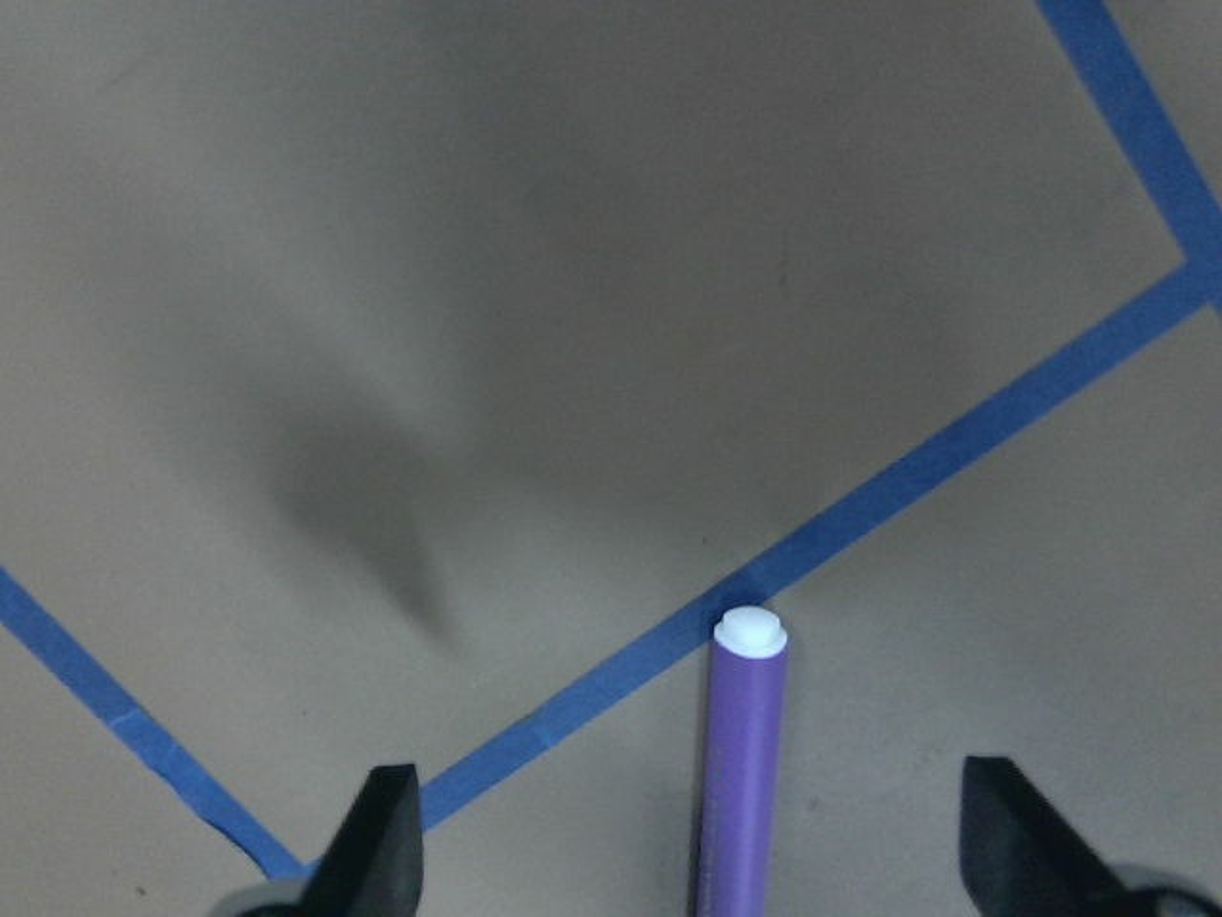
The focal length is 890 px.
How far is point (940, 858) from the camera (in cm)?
20.9
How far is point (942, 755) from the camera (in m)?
0.202
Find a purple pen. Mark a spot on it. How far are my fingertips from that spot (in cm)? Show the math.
Where the fingertips would meet: pixel (684, 779), depth ≈ 16.0 cm
Purple pen: pixel (749, 639), depth ≈ 18.2 cm
Ahead = object depth - fingertip depth = 18.2 - 16.0 = 2.2 cm
Right of the fingertips ≈ 1.5 cm
Down from the fingertips ≈ -2.1 cm
Straight-line distance = √(ahead² + right² + down²) = √(2.2² + 1.5² + (-2.1)²) = 3.4 cm
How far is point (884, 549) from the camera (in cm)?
18.8
